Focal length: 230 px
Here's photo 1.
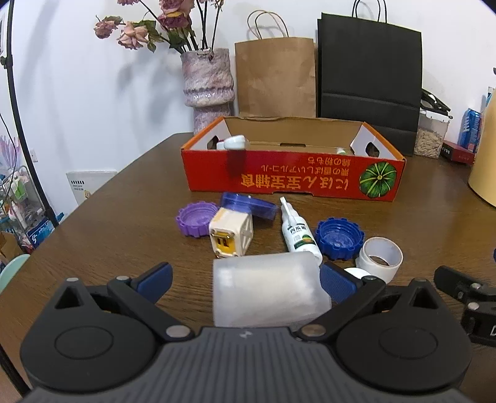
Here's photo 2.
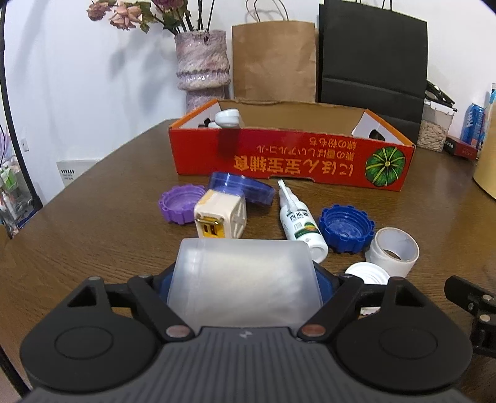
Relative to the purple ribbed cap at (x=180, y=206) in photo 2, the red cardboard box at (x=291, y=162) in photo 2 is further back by 5.3cm.
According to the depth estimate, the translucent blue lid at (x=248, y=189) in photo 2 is 20.4cm from the camera.
